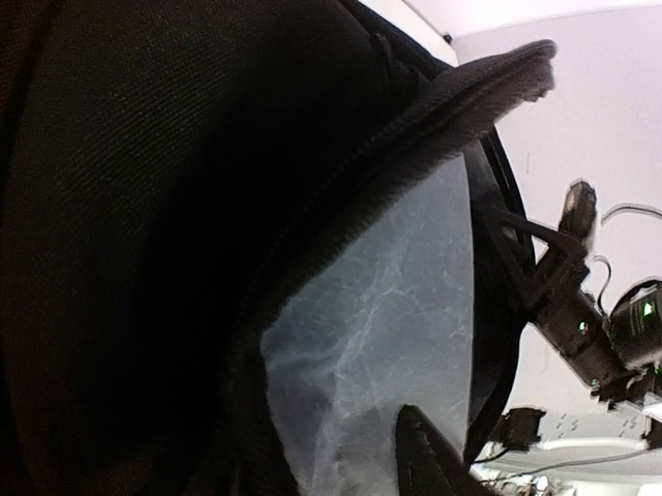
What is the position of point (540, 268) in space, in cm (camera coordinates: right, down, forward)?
(16.5, 2.0, 23.1)

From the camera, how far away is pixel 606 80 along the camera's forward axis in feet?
1.605

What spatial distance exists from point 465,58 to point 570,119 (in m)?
0.266

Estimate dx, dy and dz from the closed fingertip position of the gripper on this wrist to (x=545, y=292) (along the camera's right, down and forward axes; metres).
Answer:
(0.170, -0.013, 0.136)

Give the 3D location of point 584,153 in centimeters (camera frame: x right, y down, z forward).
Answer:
(52.2, -17.5, 55.1)

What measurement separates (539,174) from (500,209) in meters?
0.492

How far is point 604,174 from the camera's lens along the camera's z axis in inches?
20.90

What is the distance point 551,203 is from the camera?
0.611 metres

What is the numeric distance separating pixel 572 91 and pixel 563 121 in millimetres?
69

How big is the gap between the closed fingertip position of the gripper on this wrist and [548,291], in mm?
221

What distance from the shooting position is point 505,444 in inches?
20.12

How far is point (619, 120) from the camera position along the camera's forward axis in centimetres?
49.1

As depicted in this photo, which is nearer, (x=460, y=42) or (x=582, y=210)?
(x=582, y=210)

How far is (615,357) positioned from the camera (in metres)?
0.230

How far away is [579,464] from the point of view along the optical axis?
586 millimetres

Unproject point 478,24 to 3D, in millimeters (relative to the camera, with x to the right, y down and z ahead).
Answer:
(335, -466, 605)

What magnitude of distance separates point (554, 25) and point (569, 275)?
63.7cm

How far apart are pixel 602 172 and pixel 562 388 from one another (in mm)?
478

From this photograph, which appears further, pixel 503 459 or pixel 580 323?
pixel 503 459

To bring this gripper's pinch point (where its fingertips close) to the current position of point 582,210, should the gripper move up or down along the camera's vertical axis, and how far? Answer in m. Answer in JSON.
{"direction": "up", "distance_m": 0.081}

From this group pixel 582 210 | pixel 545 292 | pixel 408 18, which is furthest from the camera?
pixel 408 18

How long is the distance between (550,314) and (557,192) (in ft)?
1.589

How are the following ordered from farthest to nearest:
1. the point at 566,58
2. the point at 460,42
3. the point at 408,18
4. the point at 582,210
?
the point at 460,42 > the point at 566,58 > the point at 408,18 > the point at 582,210

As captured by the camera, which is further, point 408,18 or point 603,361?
point 408,18

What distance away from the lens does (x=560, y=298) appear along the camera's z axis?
0.239 metres

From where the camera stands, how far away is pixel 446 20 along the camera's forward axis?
1.952 feet
